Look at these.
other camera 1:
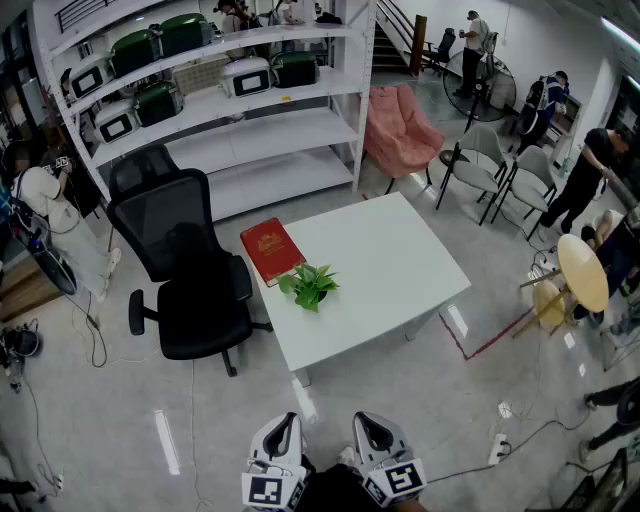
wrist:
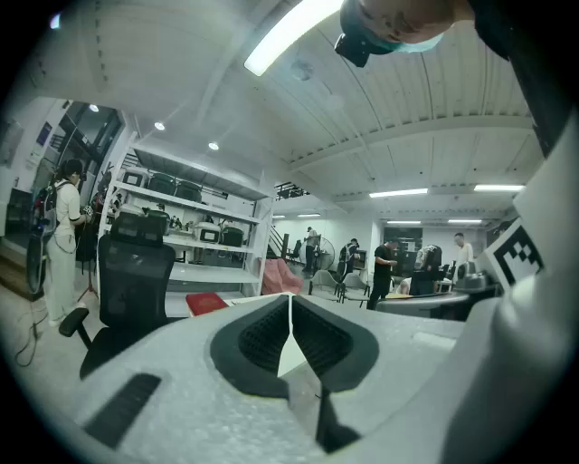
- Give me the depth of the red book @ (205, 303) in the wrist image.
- 0.59 metres
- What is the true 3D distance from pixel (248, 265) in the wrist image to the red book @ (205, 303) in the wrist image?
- 1.75 metres
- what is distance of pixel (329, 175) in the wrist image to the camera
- 3.13 metres
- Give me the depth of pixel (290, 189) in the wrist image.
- 6.23 metres
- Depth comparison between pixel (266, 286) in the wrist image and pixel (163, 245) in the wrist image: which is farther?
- Pixel (266, 286) in the wrist image
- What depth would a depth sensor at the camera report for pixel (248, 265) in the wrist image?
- 2.29 metres
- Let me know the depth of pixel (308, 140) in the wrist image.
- 2.12 metres
